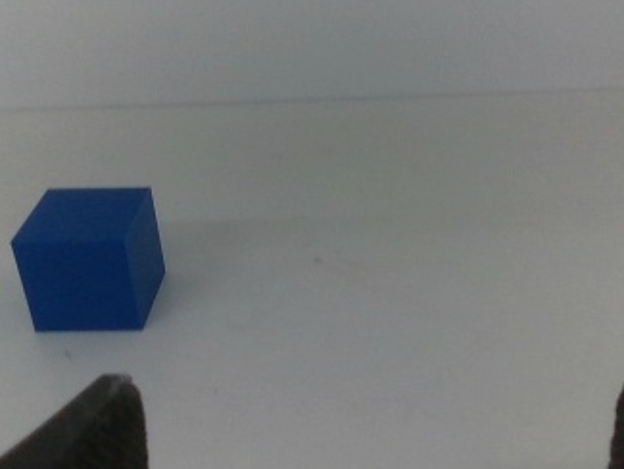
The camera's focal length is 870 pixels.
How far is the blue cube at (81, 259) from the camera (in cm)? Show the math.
Physical span: about 7.1 cm
Opposite edges: (16, 261), (162, 257)
Span in the image = sqrt((162 - 16)^2 + (261 - 257)^2) = 146 px
Distance = focal length * physical span / span in the image = 870 * 7.1 / 146 = 42.3 cm
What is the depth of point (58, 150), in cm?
58.2
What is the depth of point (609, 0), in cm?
61.6
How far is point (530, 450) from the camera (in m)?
0.339
